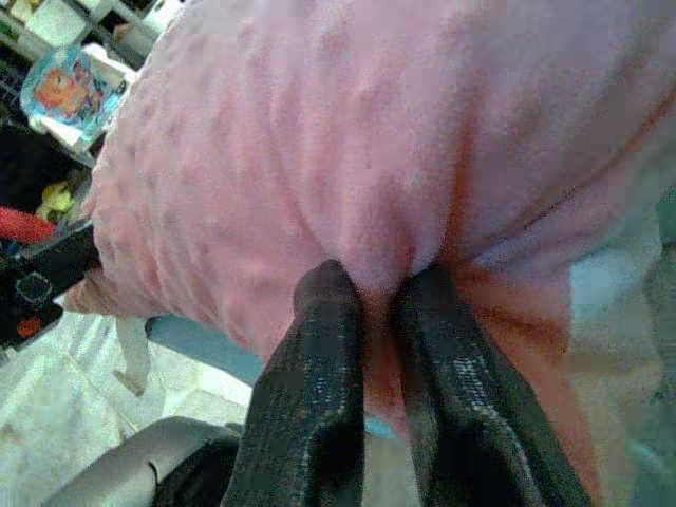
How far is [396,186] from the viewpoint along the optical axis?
0.077 m

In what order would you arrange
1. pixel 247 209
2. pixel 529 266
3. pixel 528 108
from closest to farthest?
pixel 528 108
pixel 529 266
pixel 247 209

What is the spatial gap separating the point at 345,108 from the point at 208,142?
56 mm

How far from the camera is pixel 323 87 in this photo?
0.299 feet

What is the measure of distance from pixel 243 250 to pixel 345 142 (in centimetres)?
5.1

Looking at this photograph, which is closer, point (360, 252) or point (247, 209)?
point (360, 252)

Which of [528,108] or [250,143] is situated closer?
[528,108]

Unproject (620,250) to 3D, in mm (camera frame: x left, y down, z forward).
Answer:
(-64, 0, 98)

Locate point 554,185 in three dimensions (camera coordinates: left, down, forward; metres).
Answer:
(-0.042, -0.013, 0.085)

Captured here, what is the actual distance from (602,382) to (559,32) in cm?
8.0

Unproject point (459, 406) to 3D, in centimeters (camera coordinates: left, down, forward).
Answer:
(-1.7, 2.2, 6.0)

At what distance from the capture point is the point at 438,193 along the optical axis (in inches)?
3.05

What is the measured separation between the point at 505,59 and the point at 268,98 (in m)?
0.057

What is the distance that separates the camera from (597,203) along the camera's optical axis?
0.089 metres

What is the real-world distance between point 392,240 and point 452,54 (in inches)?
1.33

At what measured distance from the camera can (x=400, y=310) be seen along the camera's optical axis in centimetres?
8.3

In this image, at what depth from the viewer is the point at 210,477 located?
261 mm

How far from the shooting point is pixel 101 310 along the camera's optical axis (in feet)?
0.917

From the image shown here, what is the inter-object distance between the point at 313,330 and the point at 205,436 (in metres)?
0.243

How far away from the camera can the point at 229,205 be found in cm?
12.1

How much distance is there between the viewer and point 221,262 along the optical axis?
5.22 inches

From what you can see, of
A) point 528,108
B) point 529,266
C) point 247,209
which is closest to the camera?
point 528,108

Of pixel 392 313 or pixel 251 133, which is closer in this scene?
pixel 392 313
